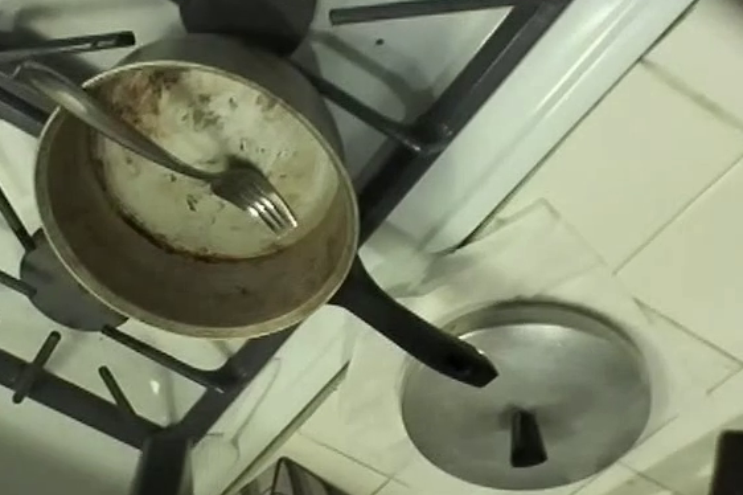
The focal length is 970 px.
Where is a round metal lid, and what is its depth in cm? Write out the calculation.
Position in the image: (574, 401)
Edges: (398, 394), (653, 394)
Span in pixels = 653 - 398 = 255 px
Real span: about 15.6 cm
Distance = focal length * real span / span in pixels = 970 * 15.6 / 255 = 59.3 cm
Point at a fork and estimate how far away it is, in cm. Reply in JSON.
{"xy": [246, 189], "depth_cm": 52.3}
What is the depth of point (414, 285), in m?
0.58
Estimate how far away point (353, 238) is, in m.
0.48
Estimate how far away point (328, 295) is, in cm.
50.1
